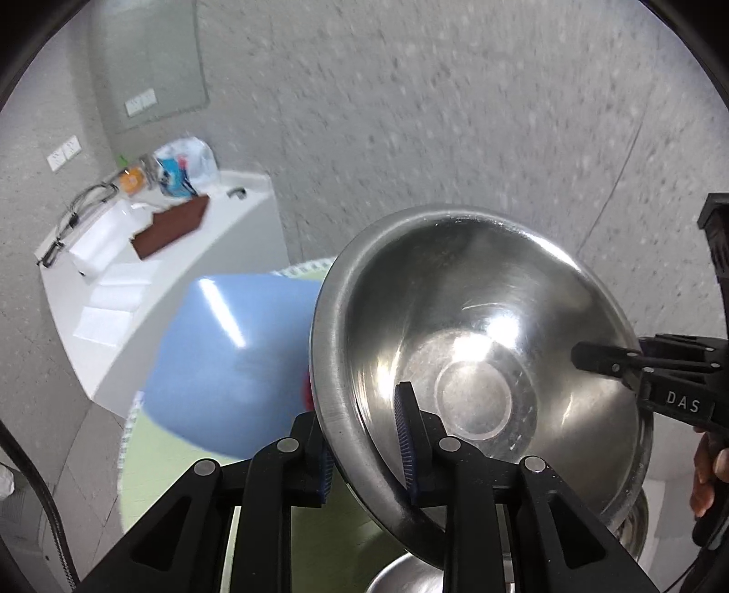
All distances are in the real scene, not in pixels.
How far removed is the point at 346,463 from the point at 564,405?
187 millimetres

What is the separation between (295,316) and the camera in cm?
33.9

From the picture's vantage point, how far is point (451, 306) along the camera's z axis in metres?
0.179

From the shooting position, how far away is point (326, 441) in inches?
2.99

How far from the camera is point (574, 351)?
16.7 cm

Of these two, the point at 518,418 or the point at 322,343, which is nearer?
the point at 322,343

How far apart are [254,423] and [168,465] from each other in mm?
128

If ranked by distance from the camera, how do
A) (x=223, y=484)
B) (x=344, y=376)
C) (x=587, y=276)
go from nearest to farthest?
(x=223, y=484), (x=344, y=376), (x=587, y=276)

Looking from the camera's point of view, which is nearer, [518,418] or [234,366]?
[518,418]

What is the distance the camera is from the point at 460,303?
0.591 ft

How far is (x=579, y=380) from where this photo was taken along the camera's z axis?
162 mm

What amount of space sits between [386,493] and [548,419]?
0.568 ft

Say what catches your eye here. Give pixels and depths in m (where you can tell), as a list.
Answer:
- green table (151, 461): 0.231 m
- smaller steel bowl (406, 575)
- large steel bowl (479, 347): 0.188 m
- white counter (205, 243)
- blue plate-like lid (228, 356): 0.318 m

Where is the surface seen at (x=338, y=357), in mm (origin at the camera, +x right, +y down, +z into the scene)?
(-8, 13, 90)

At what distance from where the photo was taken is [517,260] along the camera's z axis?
0.167 m

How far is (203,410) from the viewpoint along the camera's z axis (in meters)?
0.276

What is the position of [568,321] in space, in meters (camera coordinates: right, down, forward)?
(0.157, 0.004, 0.171)

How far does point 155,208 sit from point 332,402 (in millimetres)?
840
